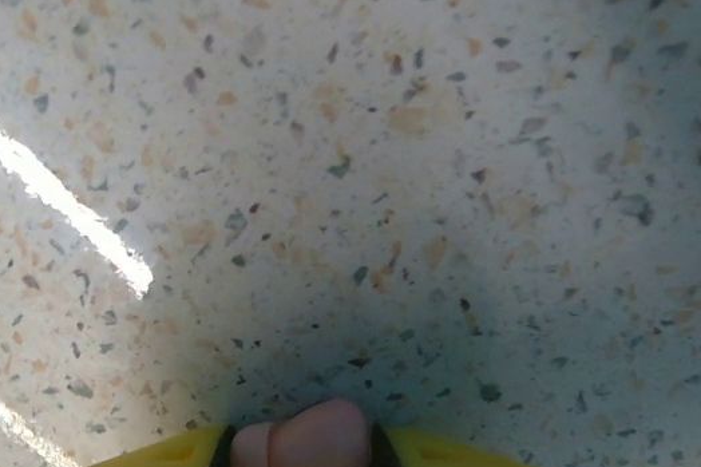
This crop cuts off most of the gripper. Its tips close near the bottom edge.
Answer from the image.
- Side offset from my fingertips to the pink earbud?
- 0.1cm right, approximately.
